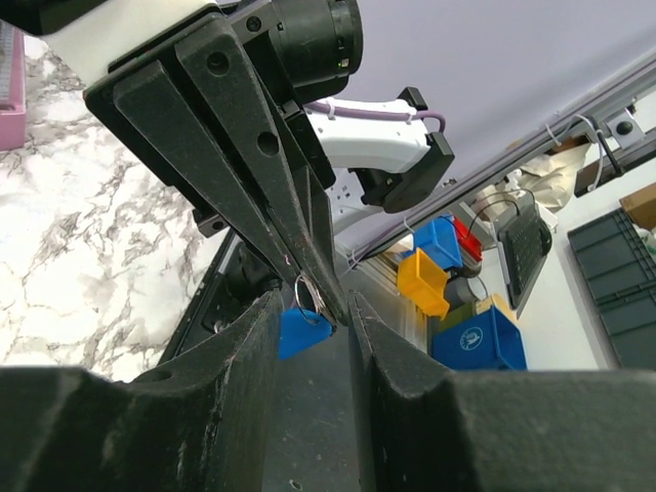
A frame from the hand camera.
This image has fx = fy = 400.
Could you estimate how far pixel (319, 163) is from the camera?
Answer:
208 mm.
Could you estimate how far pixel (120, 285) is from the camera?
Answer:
583 mm.
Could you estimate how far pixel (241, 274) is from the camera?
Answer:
679 mm.
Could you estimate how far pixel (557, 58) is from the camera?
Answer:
655 mm.
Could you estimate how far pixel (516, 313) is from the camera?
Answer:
751 mm.
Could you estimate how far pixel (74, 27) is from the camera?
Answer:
141 mm.
